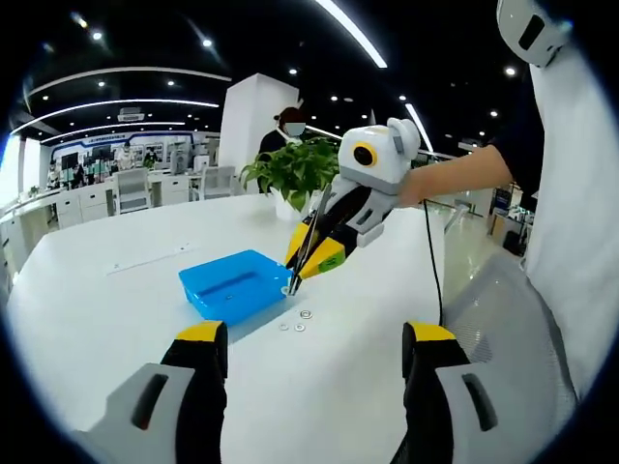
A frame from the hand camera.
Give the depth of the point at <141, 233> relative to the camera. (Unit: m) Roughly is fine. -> 0.51 m
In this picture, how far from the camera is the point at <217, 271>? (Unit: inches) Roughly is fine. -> 14 in
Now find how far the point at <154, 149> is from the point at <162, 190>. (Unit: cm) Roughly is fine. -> 373 cm
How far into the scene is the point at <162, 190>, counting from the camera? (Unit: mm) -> 2018 mm
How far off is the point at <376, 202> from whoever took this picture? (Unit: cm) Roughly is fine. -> 21 cm
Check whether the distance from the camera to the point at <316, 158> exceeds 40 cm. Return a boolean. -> true
